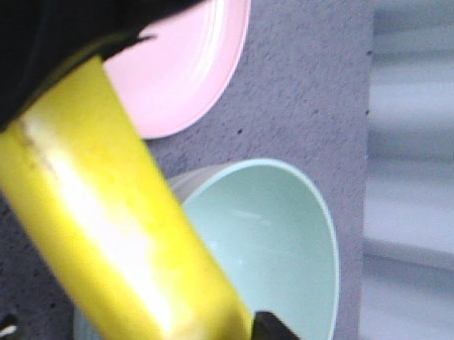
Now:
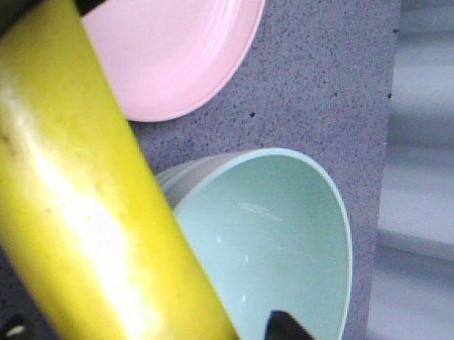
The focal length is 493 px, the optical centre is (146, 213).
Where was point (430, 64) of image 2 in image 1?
[403, 81]
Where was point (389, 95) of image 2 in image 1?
[367, 111]
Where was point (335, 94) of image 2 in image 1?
[316, 111]
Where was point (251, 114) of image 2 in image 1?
[239, 131]
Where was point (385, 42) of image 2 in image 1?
[360, 64]
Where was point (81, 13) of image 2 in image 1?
moved
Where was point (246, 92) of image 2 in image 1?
[233, 111]
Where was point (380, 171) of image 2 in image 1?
[363, 182]
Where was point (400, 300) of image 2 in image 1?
[389, 306]
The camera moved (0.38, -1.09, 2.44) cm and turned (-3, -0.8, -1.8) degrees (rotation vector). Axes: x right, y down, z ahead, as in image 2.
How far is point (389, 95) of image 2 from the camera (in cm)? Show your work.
In image 1: (367, 111)
Lens distortion: small
With the camera's turn undone = (367, 111) rotated by (3, 0.8, 1.8) degrees = (382, 90)
Parallax in x = 382 - 389 = -7 px, too small to triangulate
Estimated depth ~ 53.1 cm
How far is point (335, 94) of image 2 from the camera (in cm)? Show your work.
In image 1: (316, 111)
Lens distortion: small
With the camera's turn undone = (316, 111) rotated by (3, 0.8, 1.8) degrees = (329, 89)
Parallax in x = 329 - 335 = -6 px, too small to triangulate
Estimated depth ~ 45.7 cm
